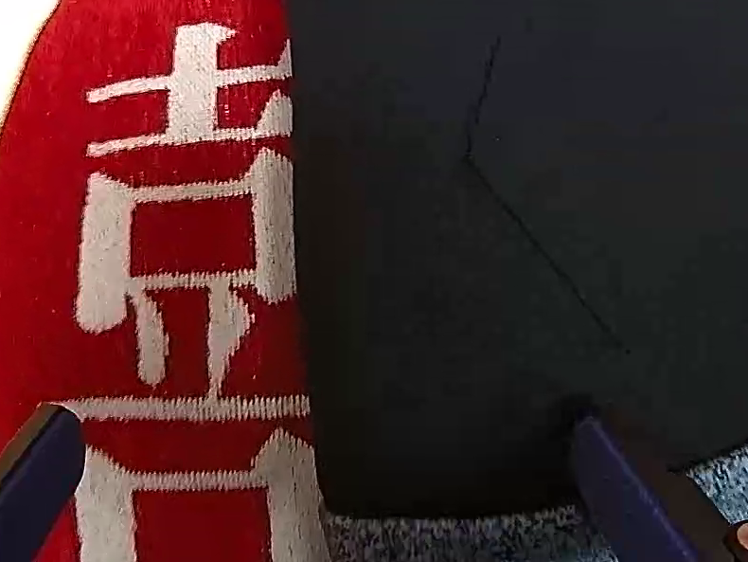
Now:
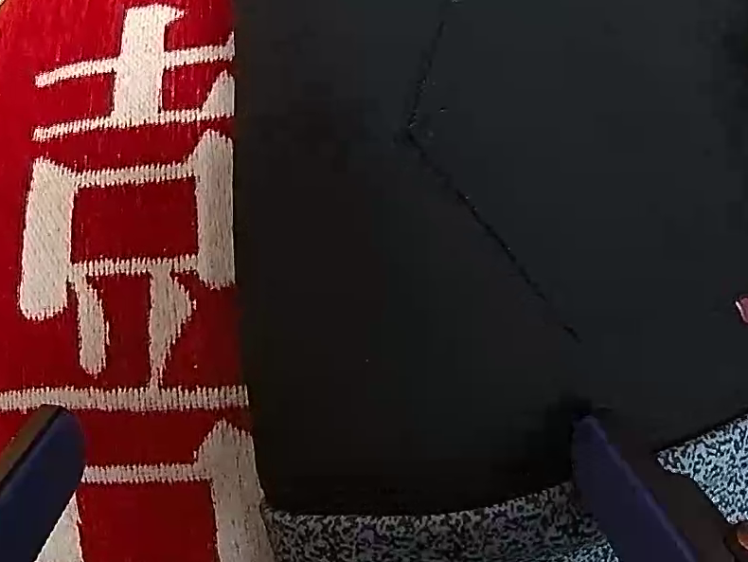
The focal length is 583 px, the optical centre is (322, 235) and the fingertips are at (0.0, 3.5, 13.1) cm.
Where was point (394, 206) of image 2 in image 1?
[450, 222]
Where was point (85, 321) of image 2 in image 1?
[144, 333]
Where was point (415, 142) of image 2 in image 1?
[474, 167]
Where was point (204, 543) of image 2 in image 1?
[258, 547]
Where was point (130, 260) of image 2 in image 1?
[188, 274]
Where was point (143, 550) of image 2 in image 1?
[198, 554]
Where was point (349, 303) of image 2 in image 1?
[409, 315]
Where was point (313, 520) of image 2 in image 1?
[374, 524]
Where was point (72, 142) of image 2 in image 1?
[128, 158]
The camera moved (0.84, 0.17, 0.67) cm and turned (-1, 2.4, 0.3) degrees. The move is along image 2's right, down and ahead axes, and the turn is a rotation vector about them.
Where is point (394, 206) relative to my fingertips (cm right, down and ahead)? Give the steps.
In image 1: (450, 222)
Lens distortion: small
Corrected for the turn = (450, 222) rotated by (1, -2.4, -0.3) degrees = (425, 211)
Shift in x = 425 - 394 = 31 px
Pixels from centre = 425 - 322 = 103 px
Depth = (focal length * move right - pixels from centre * move ahead) / shift = (583 * 0.84 - 103 * 0.67) / 31 = (489.72 - 69.01) / 31 = 420.71 / 31 = 13.6 cm
Right of the camera = (x - centre x) * depth / focal length = (394 - 322) * 13.6 / 583 = 1.7 cm
Down from the camera = (y - centre y) * depth / focal length = (206 - 235) * 13.6 / 583 = -0.7 cm
Offset = (right, down, depth) - fingertips = (1.7, -0.7, 13.6) - (0.0, 3.5, 13.1) = (1.7, -4.2, 0.5) cm
Between the fingers? no
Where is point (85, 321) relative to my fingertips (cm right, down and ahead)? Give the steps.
In image 1: (144, 333)
Lens distortion: too large to triangulate
Estimated depth ≈ 15.6 cm
Right of the camera ≈ -6.8 cm
Down from the camera ≈ 2.5 cm
Offset = (right, down, depth) - fingertips = (-6.8, 2.5, 15.6) - (0.0, 3.5, 13.1) = (-6.8, -1.0, 2.5) cm
Between the fingers? no
